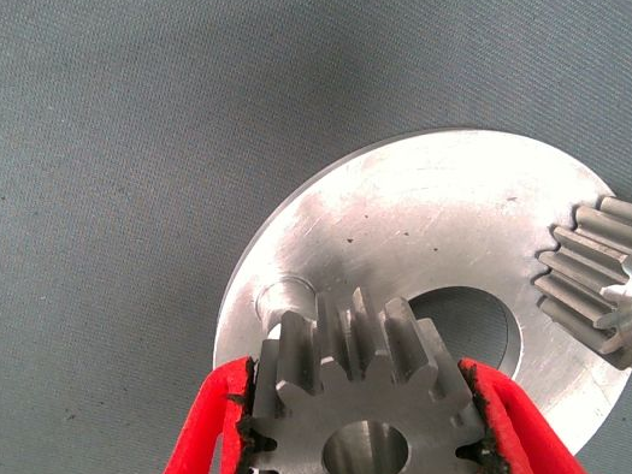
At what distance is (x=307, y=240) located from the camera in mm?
126

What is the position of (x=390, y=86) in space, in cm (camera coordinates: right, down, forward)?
(2.0, -4.0, 12.6)

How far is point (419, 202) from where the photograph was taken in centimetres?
12.8

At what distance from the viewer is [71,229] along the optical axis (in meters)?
0.12

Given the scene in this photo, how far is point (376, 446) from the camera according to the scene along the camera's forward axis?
86mm

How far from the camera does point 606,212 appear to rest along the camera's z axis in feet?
0.43

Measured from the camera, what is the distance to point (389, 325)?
0.09m

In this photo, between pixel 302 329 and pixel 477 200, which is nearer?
pixel 302 329

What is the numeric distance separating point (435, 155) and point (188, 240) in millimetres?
69

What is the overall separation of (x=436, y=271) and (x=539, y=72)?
0.06m

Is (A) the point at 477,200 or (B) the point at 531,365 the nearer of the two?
(A) the point at 477,200

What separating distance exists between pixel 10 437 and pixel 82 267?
0.194 ft

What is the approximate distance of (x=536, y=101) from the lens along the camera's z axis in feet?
0.44

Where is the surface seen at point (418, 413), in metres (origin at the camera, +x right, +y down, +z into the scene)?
(0.017, 0.029, 0.077)

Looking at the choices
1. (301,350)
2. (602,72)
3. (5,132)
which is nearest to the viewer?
(301,350)

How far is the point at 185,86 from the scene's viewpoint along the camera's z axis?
0.382ft

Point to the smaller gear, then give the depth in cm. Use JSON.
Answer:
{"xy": [364, 442], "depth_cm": 8.6}
